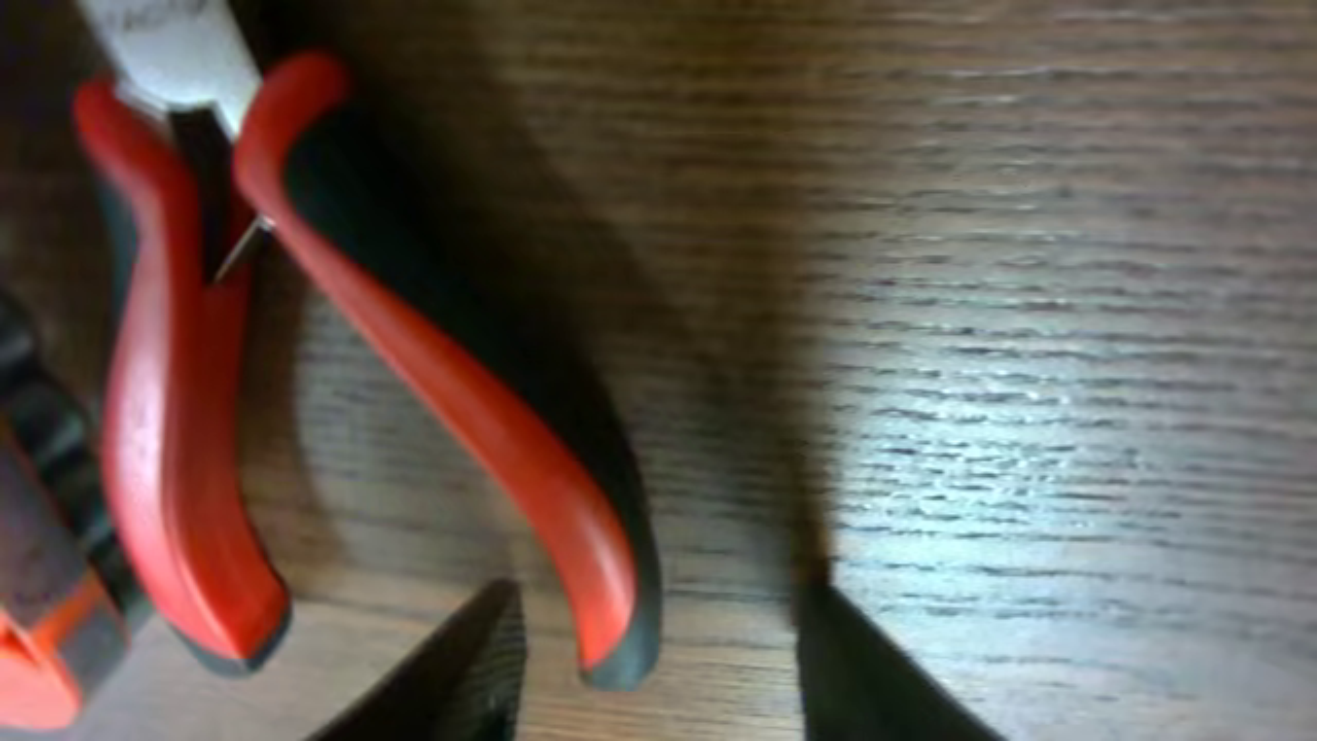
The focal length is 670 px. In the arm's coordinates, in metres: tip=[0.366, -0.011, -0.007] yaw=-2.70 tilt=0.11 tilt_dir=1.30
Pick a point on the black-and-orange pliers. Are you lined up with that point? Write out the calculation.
Black-and-orange pliers: pixel (322, 188)
Going straight down, the gripper lands at: (651, 613)
Gap right in the image ≈ -0.028 m
Gap up in the image ≈ 0.063 m
Image right, in the arm's axes = (cos(yaw), sin(yaw)) = (cos(-2.70), sin(-2.70)) = (-0.904, -0.427)
Image up, in the arm's axes = (-sin(yaw), cos(yaw)) = (0.427, -0.904)
Move = gap right · image right + gap up · image up = -0.028 · (-0.904, -0.427) + 0.063 · (0.427, -0.904) = (0.052, -0.045) m
New position = tip + move = (0.366, -0.011) + (0.052, -0.045) = (0.418, -0.056) m
Length of the move = √(0.052² + (-0.045)²) = 0.069 m
Lined up (within 0.02 m)? 0.069 ≥ 0.02, so no
